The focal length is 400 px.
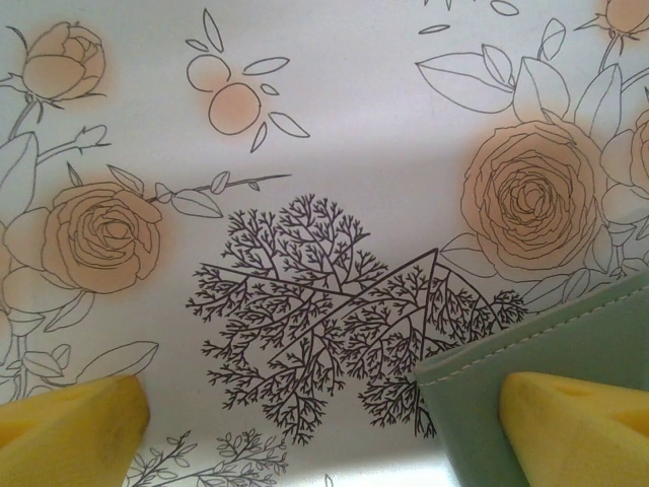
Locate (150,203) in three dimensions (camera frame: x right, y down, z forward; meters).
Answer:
(-0.042, -0.010, 0.092)

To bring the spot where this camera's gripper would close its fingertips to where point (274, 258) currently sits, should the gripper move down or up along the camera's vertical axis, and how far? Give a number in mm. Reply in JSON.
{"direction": "up", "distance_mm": 31}

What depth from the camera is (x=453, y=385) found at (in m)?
0.090

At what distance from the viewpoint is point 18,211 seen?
9.0cm

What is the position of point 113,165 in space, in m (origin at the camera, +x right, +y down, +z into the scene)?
(-0.050, -0.018, 0.091)

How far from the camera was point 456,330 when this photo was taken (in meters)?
0.100

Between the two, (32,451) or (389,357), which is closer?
(32,451)

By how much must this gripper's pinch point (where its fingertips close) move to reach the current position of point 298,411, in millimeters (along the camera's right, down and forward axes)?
(-9, 7, 4)

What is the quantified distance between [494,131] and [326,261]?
53 mm

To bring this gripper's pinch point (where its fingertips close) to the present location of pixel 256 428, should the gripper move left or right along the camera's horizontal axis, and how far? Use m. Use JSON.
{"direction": "left", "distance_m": 0.020}

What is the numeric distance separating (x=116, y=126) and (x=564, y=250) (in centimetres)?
11.5

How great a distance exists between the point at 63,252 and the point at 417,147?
0.287ft

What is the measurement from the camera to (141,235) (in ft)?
0.303

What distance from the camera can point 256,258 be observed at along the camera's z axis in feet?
0.312

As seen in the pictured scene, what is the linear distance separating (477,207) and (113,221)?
88mm

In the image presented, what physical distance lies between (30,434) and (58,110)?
0.224 ft

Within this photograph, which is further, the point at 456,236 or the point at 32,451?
the point at 456,236

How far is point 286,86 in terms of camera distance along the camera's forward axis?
0.307ft

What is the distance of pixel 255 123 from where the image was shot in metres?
0.093

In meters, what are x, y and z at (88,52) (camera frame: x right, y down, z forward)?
(-0.055, -0.044, 0.089)

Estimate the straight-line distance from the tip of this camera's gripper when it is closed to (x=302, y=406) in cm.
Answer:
1.1

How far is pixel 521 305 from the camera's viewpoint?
0.102 metres

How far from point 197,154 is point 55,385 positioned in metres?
0.064

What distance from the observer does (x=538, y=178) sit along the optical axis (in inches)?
3.96
